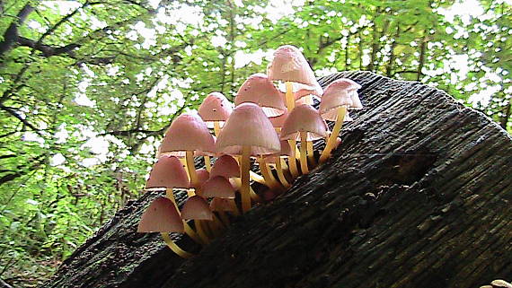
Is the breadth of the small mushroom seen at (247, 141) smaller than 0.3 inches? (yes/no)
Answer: No.
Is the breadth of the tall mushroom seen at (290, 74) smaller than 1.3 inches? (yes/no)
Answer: Yes.
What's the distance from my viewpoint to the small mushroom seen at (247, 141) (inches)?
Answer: About 6.7 inches.
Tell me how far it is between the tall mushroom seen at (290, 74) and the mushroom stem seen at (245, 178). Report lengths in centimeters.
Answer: It's about 3.7 centimeters.
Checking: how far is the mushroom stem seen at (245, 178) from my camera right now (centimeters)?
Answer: It's 18.9 centimeters away.
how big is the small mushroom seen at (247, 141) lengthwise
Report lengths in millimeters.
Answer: I make the small mushroom seen at (247, 141) about 33 millimeters.
